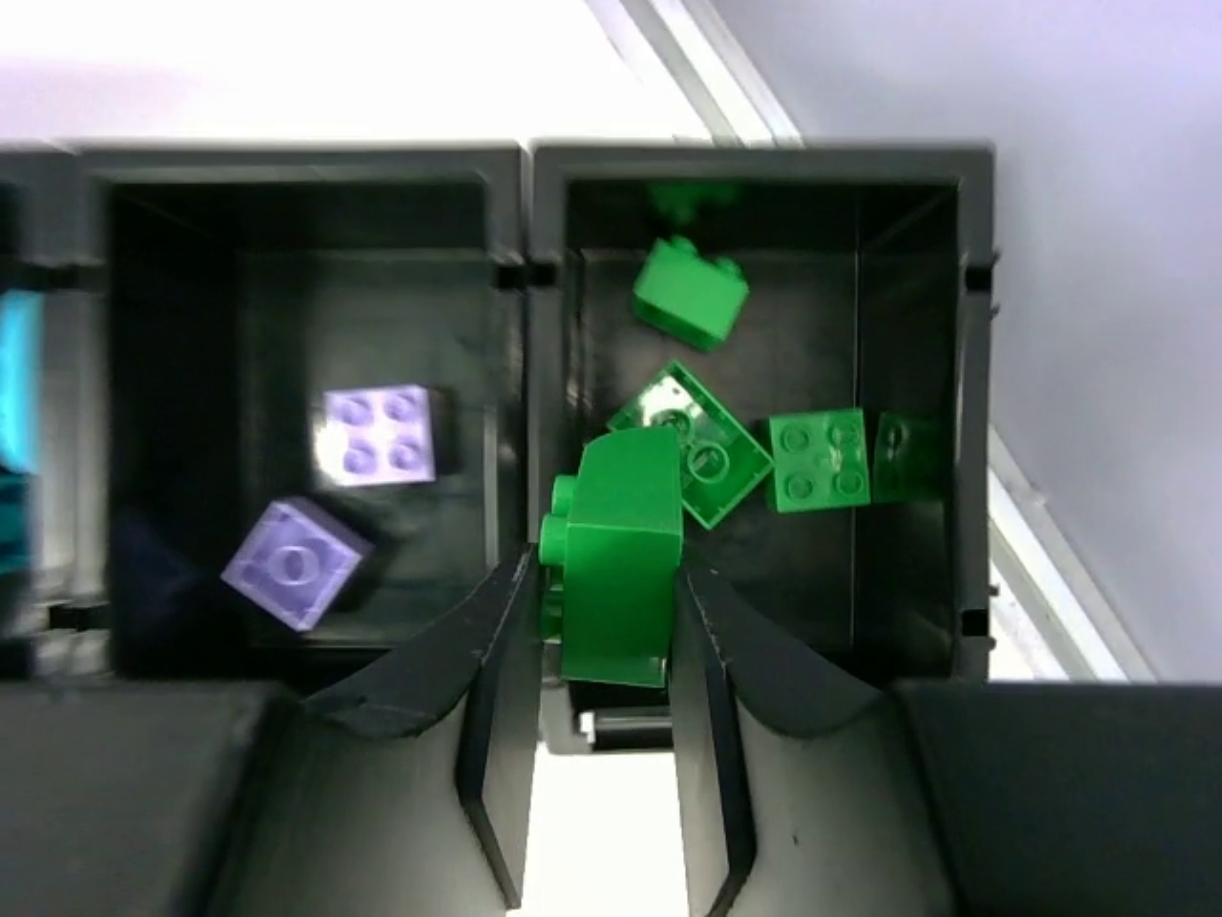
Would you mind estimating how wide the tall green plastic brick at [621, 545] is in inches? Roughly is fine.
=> 1
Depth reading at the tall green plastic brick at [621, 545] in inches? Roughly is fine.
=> 5
